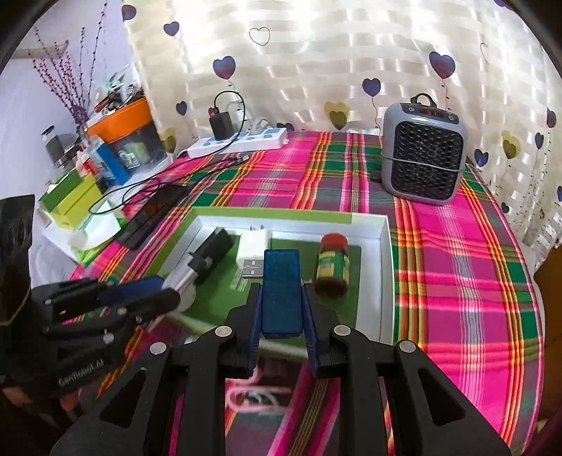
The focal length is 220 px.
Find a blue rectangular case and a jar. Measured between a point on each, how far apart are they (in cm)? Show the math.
Blue rectangular case: pixel (282, 291), depth: about 11.4 cm
Jar: pixel (332, 268), depth: about 17.4 cm
Difference across the image: about 4.2 cm
Depth difference = 17.4 - 11.4 = 6.0 cm
Straight-line distance = sqrt(difference across the image^2 + depth difference^2) = sqrt(4.2^2 + 6.0^2) = 7.3 cm
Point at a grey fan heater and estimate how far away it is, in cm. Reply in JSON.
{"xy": [423, 154], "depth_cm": 20.6}
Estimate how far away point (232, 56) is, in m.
0.373
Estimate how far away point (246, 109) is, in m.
0.488
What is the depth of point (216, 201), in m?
0.332
